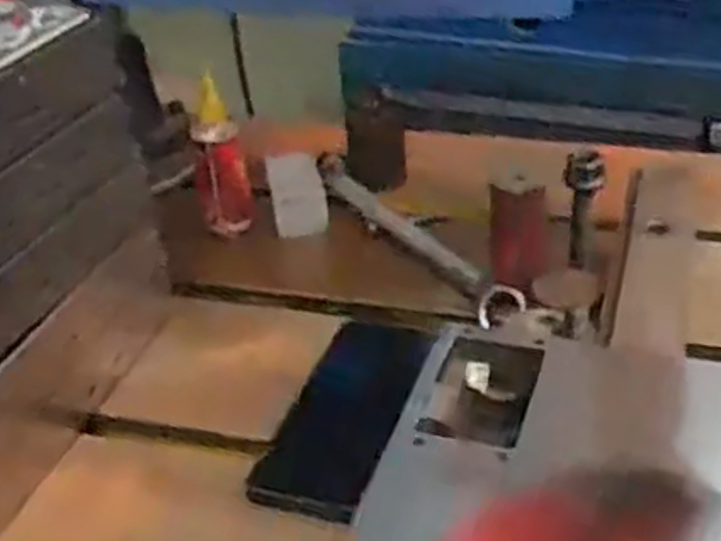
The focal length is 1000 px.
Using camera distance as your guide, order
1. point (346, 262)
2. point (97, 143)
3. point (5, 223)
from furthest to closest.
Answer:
point (346, 262)
point (97, 143)
point (5, 223)

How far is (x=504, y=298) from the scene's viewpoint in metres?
0.681

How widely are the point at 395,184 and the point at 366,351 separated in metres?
0.255

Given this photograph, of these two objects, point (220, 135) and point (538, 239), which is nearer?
point (538, 239)

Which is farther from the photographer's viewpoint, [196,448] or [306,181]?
[306,181]

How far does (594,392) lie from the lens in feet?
1.375

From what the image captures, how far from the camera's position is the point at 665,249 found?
0.621 m

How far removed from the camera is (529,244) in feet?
2.228

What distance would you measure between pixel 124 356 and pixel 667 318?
0.351 meters

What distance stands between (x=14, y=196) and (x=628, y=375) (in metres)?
0.315

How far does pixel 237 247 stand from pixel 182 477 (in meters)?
0.259

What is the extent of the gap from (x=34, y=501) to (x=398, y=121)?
1.429ft

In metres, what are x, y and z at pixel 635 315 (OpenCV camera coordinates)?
(0.159, 0.026, 0.568)

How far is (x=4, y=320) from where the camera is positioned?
53.3 cm

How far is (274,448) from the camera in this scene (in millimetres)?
591

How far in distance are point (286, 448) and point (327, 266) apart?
8.76 inches

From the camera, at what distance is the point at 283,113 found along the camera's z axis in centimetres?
110.8

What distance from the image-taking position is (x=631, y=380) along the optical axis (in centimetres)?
42.1

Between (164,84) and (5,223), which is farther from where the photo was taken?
(164,84)

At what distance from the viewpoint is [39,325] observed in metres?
0.558

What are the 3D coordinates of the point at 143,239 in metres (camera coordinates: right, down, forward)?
(-0.138, -0.021, 0.657)

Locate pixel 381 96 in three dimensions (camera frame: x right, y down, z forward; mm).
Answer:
(19, -147, 843)

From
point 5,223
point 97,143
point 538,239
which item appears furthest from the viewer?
point 538,239
